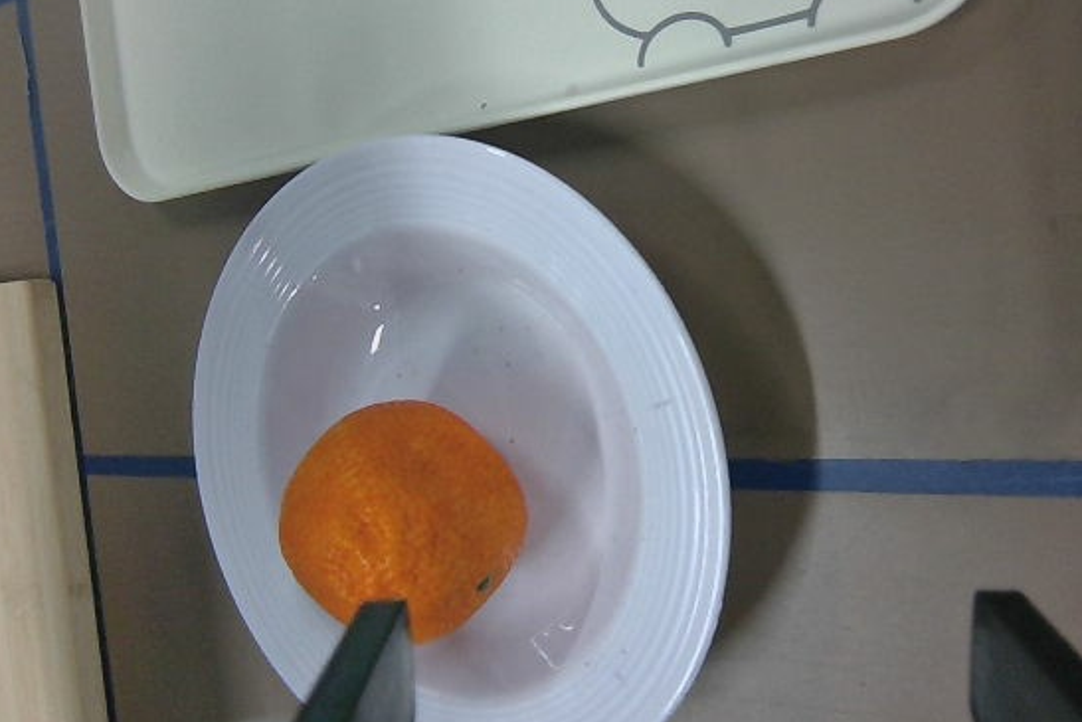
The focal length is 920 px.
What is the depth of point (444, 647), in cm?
32.9
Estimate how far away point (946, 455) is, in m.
0.257
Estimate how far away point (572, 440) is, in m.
0.311
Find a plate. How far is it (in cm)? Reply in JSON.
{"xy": [436, 270], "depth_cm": 31.8}
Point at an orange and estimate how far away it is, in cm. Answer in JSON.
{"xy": [404, 507], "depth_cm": 27.3}
